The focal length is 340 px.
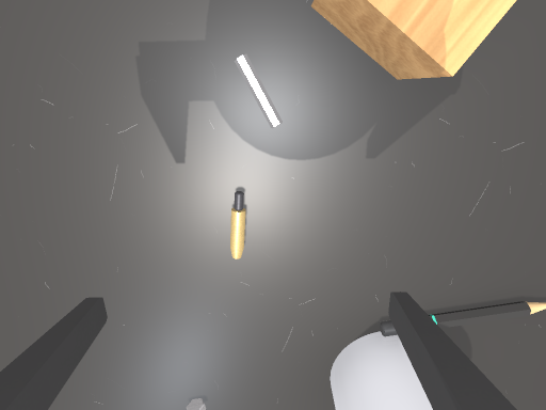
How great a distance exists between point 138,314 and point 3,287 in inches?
3.49

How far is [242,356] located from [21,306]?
154 mm

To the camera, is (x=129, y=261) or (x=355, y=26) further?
(x=129, y=261)

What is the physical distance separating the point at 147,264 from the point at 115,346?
7.3cm

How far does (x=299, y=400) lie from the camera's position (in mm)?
257

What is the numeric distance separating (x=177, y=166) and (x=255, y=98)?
0.196 feet

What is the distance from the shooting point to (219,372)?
0.813ft

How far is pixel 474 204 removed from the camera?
205mm

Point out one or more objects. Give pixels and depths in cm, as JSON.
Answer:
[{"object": "plug", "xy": [238, 225], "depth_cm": 20.0}, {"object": "pencil", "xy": [475, 315], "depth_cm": 22.2}]

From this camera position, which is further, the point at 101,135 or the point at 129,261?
the point at 129,261

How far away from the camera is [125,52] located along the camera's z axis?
0.176 meters

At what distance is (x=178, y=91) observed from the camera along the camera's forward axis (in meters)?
0.183

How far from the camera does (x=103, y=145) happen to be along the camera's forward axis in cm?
19.2

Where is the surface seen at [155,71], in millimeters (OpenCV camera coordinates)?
(-63, -71, 179)

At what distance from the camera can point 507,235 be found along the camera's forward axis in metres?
0.212

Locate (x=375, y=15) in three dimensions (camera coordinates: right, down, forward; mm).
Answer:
(38, -70, 124)

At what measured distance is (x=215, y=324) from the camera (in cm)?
23.4

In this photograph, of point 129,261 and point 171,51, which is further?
point 129,261
